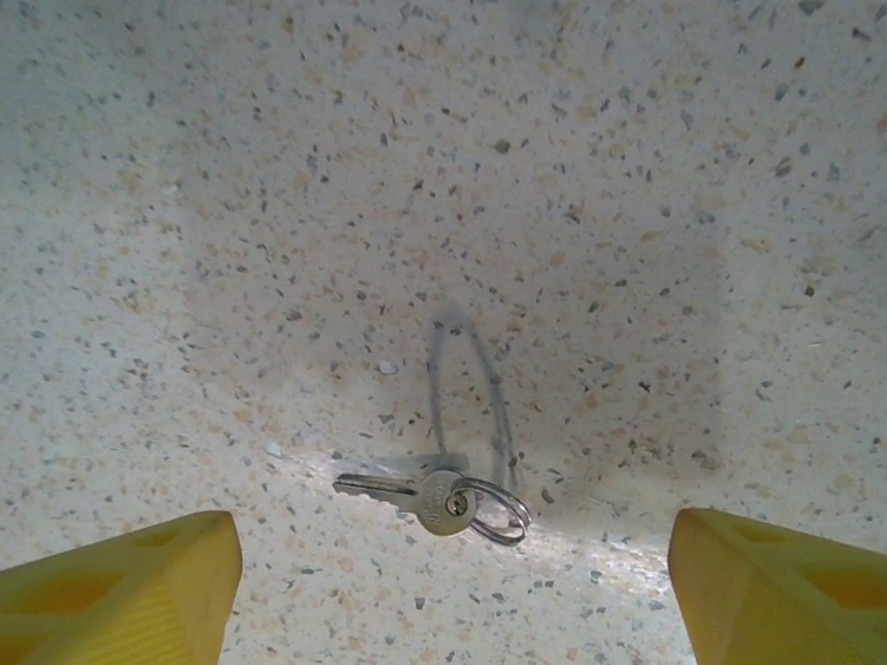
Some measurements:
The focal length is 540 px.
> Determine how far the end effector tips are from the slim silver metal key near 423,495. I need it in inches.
1.8 inches from the fingertips.
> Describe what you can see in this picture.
A single metal key on a split ring lies on a pale, speckled surface, with the ring casting a long looped shadow. Two yellow gripper fingers reach in from the lower left and lower right corners. Nothing else is resting on the surface.
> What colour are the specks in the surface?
Mostly grey and tan-orange
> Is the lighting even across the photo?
No, there are soft shadows over much of the surface and a bright glare streak near the bottom.
